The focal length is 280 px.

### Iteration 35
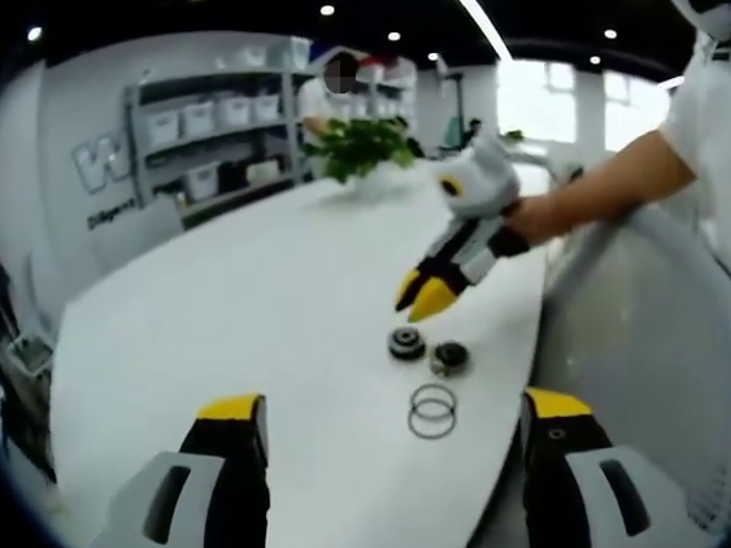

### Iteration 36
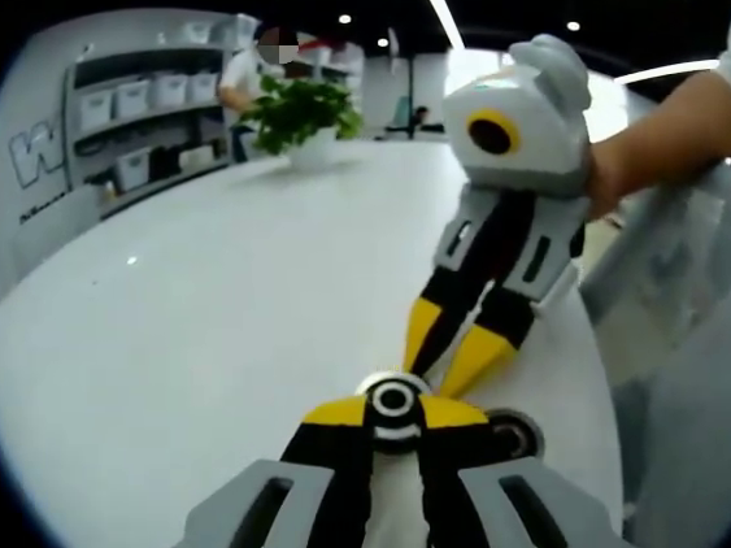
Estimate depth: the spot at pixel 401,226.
0.364 metres
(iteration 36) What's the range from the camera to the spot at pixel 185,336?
0.190 metres
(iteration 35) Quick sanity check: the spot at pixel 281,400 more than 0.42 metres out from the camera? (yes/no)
No
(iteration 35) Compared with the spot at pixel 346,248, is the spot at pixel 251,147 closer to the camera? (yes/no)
No
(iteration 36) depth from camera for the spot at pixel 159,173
1.609 metres
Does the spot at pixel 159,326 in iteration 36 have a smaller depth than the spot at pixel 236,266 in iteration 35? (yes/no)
Yes
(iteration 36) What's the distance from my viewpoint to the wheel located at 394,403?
0.123 metres
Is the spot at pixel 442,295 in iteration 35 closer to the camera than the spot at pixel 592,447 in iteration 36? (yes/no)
No
